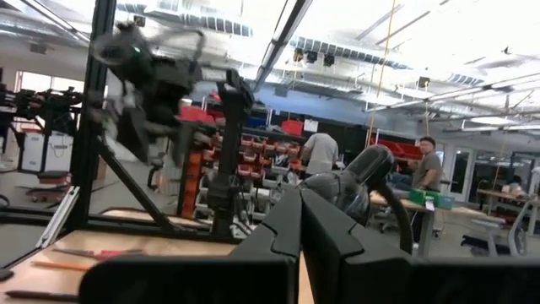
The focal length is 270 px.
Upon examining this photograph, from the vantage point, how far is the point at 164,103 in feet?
1.35

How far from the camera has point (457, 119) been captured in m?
4.88

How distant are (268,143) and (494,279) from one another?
2.22 meters

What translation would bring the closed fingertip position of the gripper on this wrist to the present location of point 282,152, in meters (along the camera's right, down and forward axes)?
(0.081, -0.021, 2.137)

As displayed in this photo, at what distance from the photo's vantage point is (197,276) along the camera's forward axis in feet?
0.11

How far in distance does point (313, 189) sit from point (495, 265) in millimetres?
394

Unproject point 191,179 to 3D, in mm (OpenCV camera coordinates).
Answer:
(-740, 247, 2523)

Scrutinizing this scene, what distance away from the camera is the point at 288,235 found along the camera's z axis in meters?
0.07

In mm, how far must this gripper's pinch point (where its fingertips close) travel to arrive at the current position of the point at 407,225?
432

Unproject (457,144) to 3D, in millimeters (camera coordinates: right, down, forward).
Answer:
(3294, -140, 4771)

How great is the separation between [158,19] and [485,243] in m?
4.57

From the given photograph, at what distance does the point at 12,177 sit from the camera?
122.00 inches

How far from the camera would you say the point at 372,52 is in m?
3.87

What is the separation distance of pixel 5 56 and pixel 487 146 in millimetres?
8073

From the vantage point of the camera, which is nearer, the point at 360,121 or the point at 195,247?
the point at 195,247

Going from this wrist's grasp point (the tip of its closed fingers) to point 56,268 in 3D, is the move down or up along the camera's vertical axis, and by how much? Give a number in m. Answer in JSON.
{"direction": "down", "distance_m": 0.196}

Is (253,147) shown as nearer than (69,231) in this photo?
No

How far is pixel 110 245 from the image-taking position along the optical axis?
2.031 feet

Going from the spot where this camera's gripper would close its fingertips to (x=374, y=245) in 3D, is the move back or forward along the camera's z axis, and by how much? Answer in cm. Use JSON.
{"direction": "back", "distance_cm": 4.8}

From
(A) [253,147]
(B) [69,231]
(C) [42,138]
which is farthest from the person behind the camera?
(C) [42,138]

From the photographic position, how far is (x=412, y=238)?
0.47 metres

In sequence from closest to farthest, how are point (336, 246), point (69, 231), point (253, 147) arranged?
point (336, 246)
point (69, 231)
point (253, 147)

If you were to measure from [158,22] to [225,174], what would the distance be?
3.66 m

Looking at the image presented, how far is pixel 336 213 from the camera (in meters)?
0.08

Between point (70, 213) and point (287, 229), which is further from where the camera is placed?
point (70, 213)

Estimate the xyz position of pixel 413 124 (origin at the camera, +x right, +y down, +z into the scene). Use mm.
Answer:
(2526, -499, 4801)

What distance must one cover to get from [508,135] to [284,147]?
4.75m
